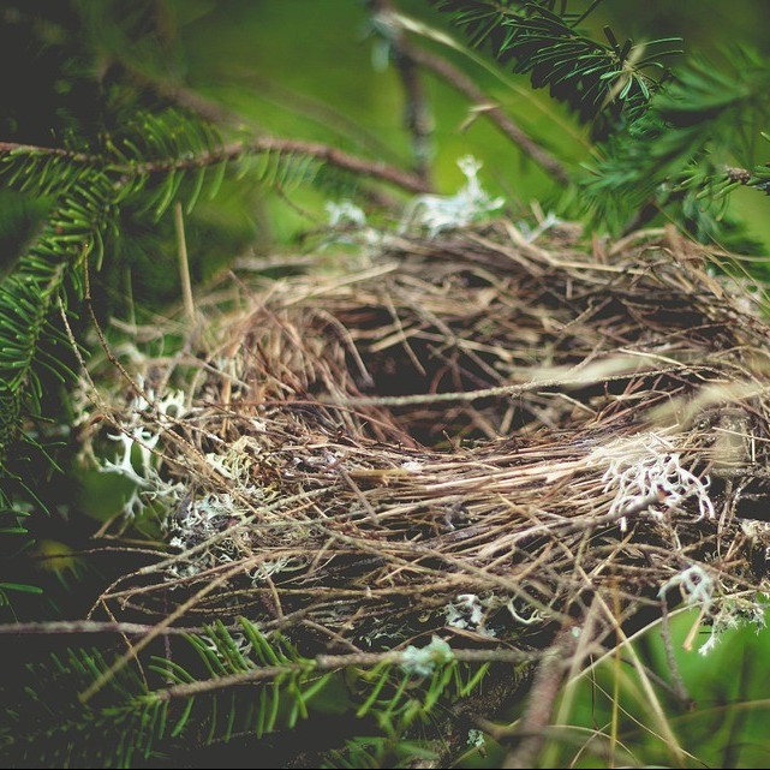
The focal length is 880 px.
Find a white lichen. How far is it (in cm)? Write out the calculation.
Pixel: (144, 447)
Endpoints: (133, 517), (153, 391)
Size in pixels = sqrt((153 - 133)**2 + (517 - 391)**2) = 128 px
Real size ~ 2.1 cm
Depth = focal length * real size / size in pixels = 880 * 2.1 / 128 = 14.4 cm
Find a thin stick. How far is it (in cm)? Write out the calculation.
Pixel: (184, 264)
Endpoints: (177, 201), (191, 324)
Size in pixels = sqrt((191 - 177)**2 + (324 - 201)**2) = 124 px
Real size ~ 2.4 cm
Depth = focal length * real size / size in pixels = 880 * 2.4 / 124 = 17.0 cm
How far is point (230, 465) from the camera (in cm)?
13.8
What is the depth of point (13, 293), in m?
0.139
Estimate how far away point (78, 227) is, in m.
0.144
